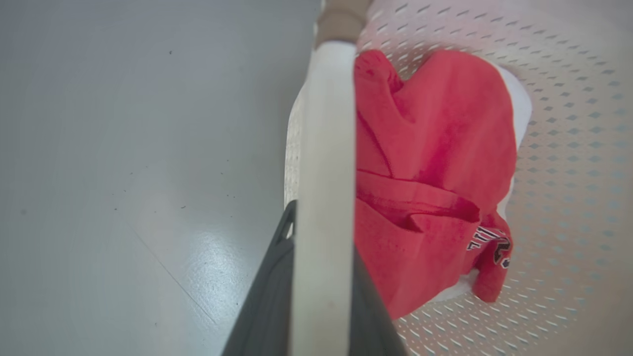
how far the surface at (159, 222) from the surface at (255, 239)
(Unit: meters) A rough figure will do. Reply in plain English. The real-world distance between the surface at (159, 222) and the surface at (255, 239) is approximately 0.08 metres.
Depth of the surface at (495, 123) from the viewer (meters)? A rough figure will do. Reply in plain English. The photo places the surface at (495, 123) at a depth of 0.16 metres.
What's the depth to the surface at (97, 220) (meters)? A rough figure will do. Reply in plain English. The range from the camera to the surface at (97, 220) is 0.18 metres.
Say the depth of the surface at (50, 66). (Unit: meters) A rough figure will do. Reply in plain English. The distance from the camera to the surface at (50, 66) is 0.16 metres.
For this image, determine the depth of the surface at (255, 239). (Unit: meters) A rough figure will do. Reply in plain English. Along the camera's viewing axis, the surface at (255, 239) is 0.20 metres out.
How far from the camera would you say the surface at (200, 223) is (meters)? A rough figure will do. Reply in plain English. Seen from the camera, the surface at (200, 223) lies at a depth of 0.20 metres.
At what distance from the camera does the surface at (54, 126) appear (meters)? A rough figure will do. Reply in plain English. The surface at (54, 126) lies at roughly 0.16 metres from the camera.
